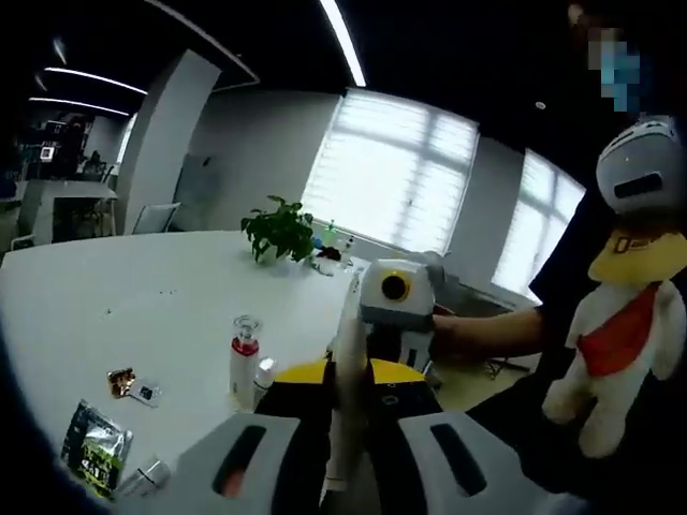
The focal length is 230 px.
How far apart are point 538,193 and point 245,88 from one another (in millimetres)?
4471

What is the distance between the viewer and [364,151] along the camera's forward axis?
8.082ft

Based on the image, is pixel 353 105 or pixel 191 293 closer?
pixel 191 293

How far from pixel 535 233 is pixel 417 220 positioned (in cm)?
159.2

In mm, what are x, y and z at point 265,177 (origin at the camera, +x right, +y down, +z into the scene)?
(-1068, -1017, 2651)

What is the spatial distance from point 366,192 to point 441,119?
1339 mm

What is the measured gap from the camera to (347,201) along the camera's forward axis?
2.572 meters

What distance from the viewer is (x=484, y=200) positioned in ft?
7.257

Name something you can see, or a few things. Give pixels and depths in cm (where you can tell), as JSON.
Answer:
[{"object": "potted plant", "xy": [281, 230], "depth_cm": 100.1}, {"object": "small red-capped bottle", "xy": [245, 361], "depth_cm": 29.7}, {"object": "table", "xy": [140, 310]}, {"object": "green packet", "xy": [94, 449]}, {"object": "white tube", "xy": [347, 409]}]

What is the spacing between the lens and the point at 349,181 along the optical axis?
2541 mm

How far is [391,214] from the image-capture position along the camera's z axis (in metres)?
2.499

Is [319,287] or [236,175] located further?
[236,175]

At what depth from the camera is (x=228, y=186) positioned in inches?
107.94

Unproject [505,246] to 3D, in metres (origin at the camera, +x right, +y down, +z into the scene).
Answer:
(1.841, -0.125, 2.220)

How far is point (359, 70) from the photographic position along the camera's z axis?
1760 millimetres

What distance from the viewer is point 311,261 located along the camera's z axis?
1.388m

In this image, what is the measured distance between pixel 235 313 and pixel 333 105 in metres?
2.794

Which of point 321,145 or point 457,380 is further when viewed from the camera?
point 321,145
